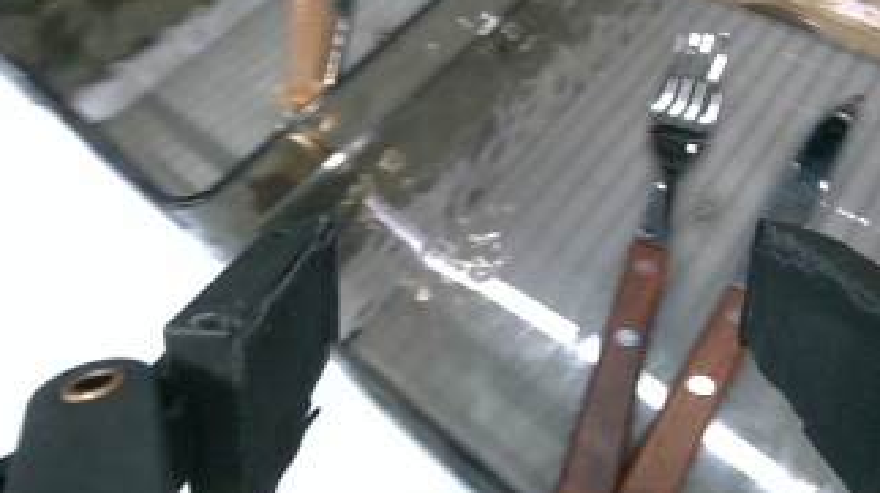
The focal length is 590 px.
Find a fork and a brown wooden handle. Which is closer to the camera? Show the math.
Fork: at (687, 104), depth ≈ 25.1 cm
Brown wooden handle: at (649, 488), depth ≈ 16.7 cm
Depths: 16.7 < 25.1
Closer: brown wooden handle
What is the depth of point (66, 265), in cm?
23.7
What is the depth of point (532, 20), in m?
0.198
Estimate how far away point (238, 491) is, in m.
0.066
